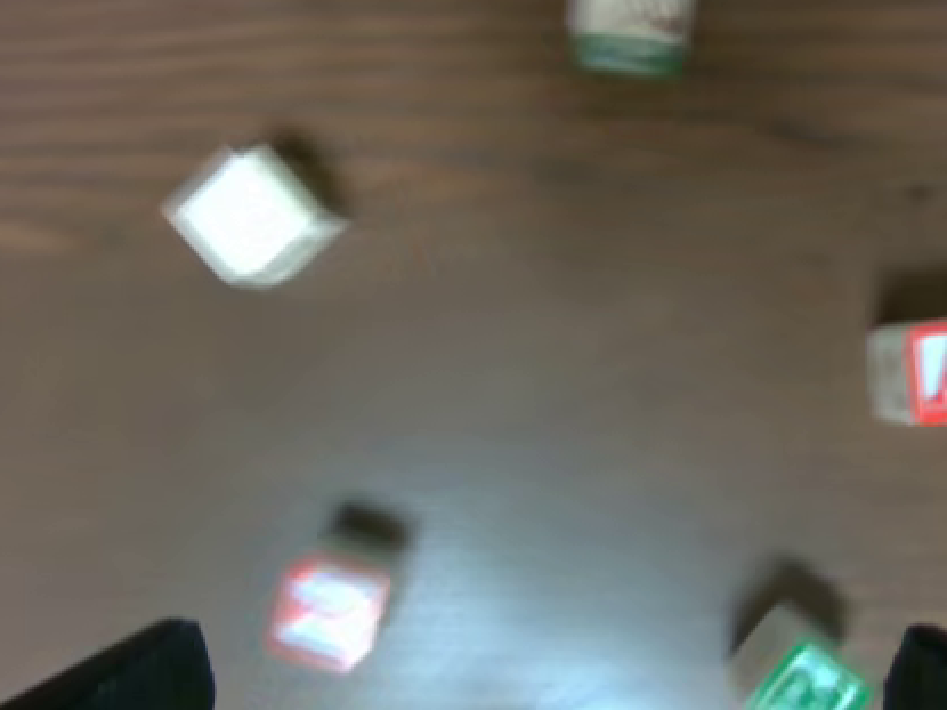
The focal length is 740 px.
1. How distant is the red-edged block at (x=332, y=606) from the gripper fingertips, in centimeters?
Around 15.6 cm to the red-edged block at (x=332, y=606).
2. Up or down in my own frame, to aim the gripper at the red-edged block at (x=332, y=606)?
It's down.
